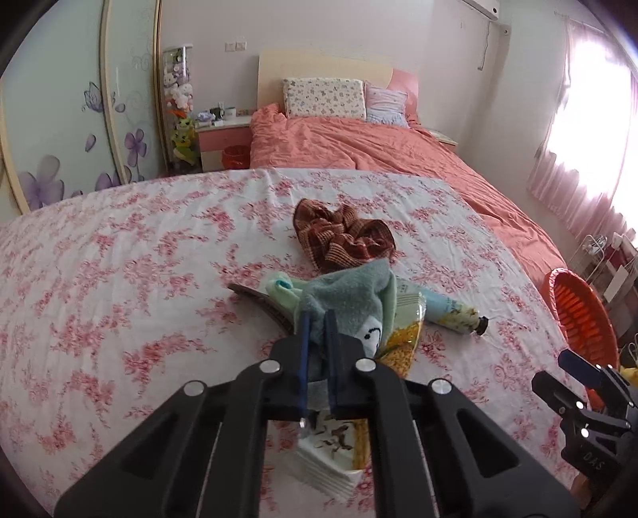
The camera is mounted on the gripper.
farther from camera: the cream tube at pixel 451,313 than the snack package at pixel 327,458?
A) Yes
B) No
A)

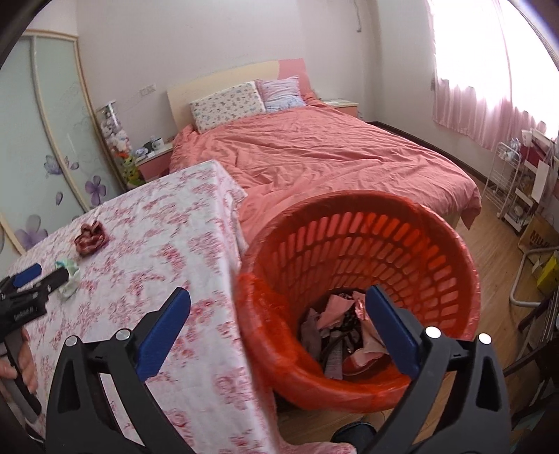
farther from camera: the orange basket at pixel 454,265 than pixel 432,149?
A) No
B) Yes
A)

